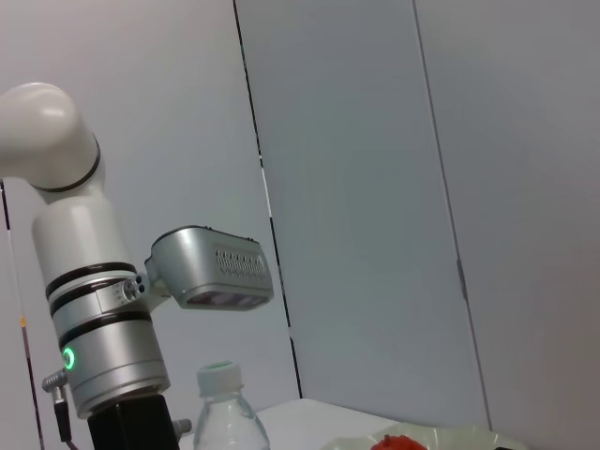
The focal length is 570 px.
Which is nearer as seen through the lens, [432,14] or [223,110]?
[432,14]

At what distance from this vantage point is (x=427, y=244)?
2.311 feet

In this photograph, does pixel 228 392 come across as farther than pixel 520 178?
No

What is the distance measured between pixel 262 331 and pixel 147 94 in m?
0.440

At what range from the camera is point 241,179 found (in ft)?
3.244

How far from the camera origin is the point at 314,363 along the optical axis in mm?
949

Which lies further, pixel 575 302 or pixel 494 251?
pixel 494 251

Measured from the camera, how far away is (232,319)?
3.127 ft

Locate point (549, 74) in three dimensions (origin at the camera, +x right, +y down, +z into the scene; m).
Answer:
(0.231, -0.144, 0.544)

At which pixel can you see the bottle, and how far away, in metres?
(223,408), 0.414 metres

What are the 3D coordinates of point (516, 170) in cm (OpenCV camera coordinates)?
(21.6, -5.8, 58.8)

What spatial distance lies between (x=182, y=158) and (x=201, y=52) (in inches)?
7.57

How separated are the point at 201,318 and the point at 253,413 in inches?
20.25

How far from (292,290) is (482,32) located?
53.2 centimetres

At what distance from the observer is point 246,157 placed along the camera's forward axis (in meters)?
0.999

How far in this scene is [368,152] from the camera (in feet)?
2.534

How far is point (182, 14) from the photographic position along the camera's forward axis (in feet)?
3.201

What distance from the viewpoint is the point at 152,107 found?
93.3 cm
